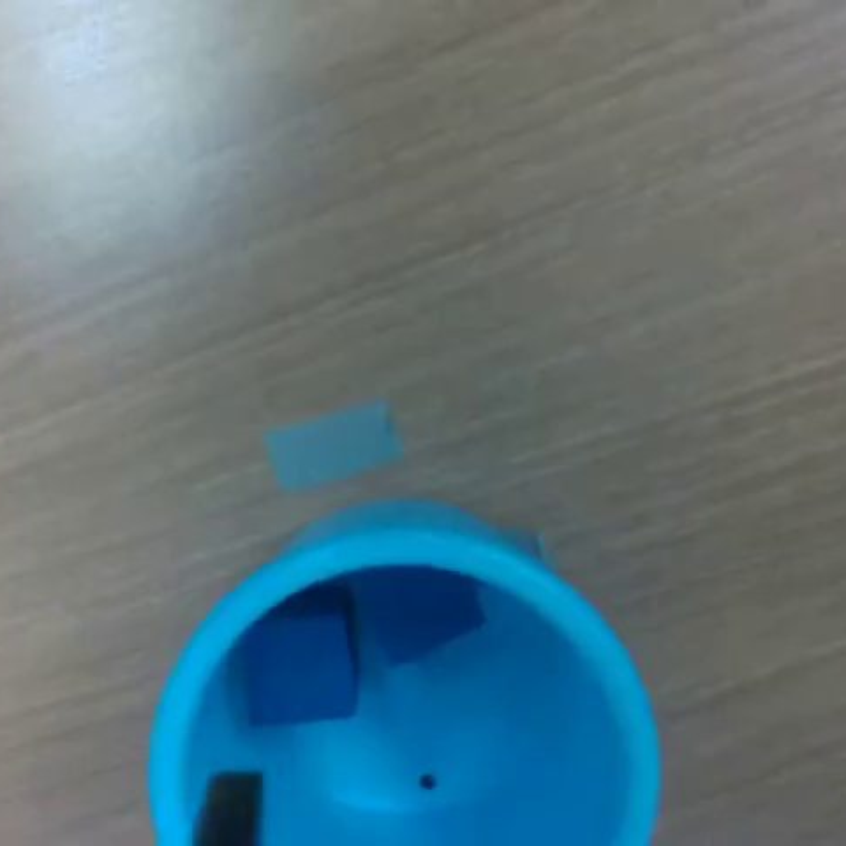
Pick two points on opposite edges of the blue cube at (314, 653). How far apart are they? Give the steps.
Actual span ≈ 2.7 cm
Edge pixels: (243, 659), (355, 650)
Span in the image = √((355 - 243)² + (659 - 650)²) = 112 px
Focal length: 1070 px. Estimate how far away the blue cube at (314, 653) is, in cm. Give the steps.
Depth = focal length · actual span / span in the image = 1070 · 2.7 / 112 = 25.8 cm
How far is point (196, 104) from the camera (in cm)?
26.6
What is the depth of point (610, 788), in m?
0.22
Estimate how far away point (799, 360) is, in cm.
27.1
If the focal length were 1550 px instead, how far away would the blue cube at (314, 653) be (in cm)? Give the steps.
Depth = focal length · actual span / span in the image = 1550 · 2.7 / 112 = 37.4 cm
